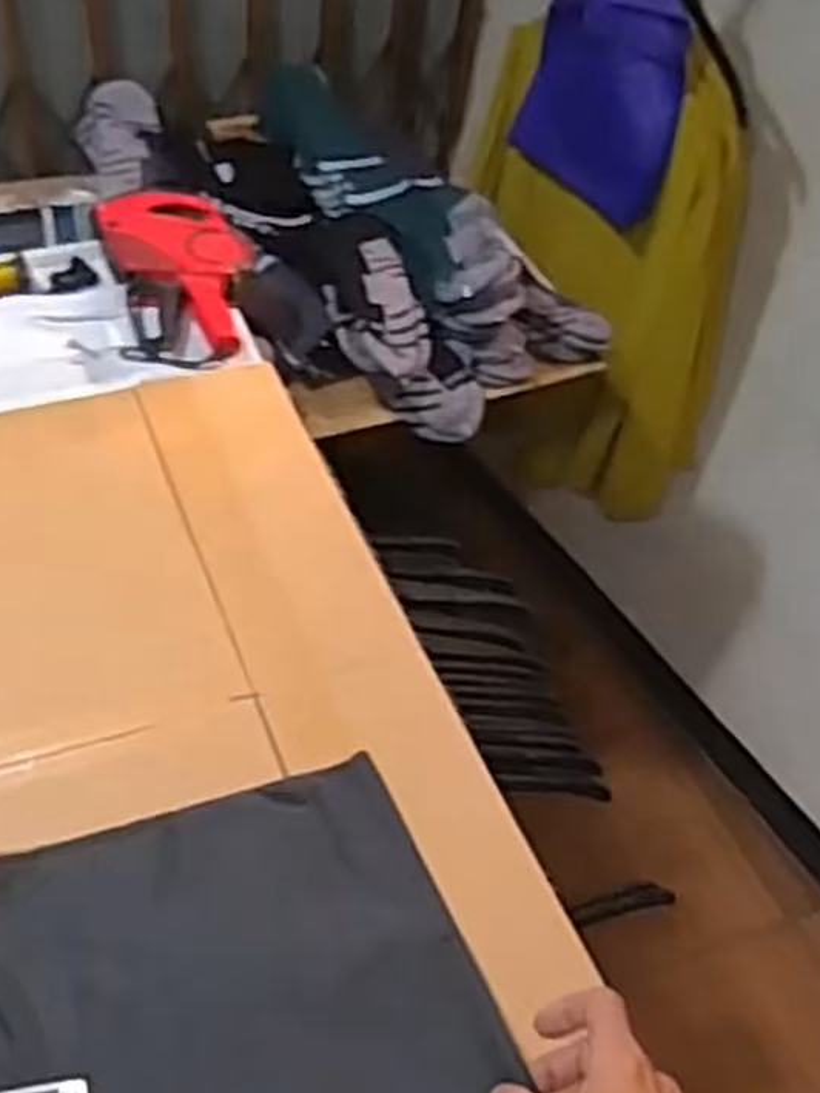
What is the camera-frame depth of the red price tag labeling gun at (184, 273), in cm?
108.0
